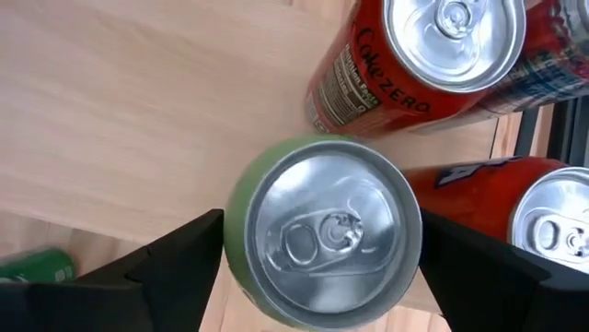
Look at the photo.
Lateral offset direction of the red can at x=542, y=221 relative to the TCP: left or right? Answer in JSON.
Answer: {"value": "right"}
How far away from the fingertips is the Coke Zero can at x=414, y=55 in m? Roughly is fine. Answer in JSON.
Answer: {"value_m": 0.07}
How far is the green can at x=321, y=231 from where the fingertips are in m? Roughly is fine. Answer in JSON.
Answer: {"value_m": 0.02}
